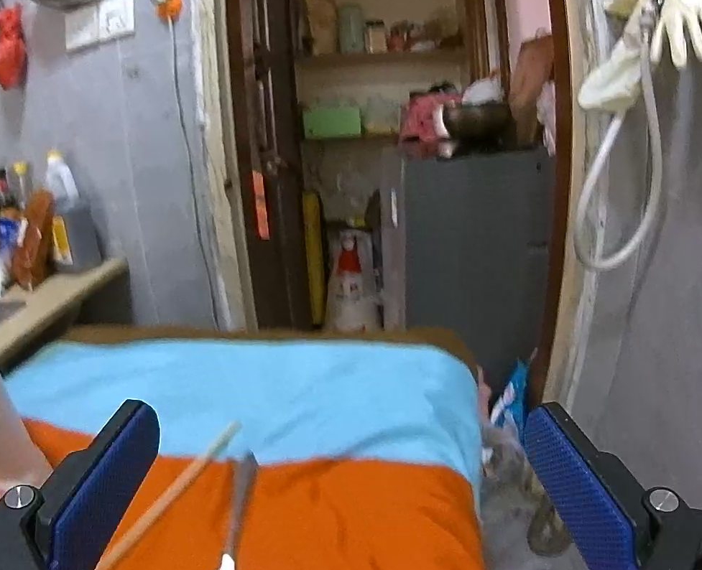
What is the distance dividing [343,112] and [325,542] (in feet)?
5.97

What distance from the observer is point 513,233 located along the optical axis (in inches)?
46.29

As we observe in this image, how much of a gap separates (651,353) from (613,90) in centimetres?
49.7

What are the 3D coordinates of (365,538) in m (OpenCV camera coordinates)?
(0.011, 0.170, 0.262)

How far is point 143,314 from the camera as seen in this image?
35.49 inches

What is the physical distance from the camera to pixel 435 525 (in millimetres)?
271

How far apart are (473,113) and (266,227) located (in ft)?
2.77

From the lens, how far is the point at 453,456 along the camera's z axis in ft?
1.12

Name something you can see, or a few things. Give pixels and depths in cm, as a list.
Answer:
- cloth [340, 515]: 28.3 cm
- holder [11, 442]: 25.2 cm
- fork [231, 549]: 25.0 cm
- grey fridge [470, 233]: 117.0 cm
- chopstick [164, 499]: 28.6 cm

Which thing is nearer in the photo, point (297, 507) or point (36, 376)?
point (297, 507)

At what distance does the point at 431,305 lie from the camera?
1252 millimetres

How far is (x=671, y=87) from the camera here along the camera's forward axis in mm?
564

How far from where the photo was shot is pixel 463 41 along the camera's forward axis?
180.8 centimetres

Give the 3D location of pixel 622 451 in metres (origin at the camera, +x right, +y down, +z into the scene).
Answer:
(0.606, 0.371, 0.797)

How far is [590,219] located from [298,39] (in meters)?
1.58

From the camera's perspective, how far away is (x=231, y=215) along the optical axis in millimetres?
832

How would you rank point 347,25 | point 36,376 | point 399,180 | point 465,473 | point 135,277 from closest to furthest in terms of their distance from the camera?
point 465,473, point 36,376, point 135,277, point 399,180, point 347,25

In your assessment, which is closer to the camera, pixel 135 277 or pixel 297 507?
pixel 297 507
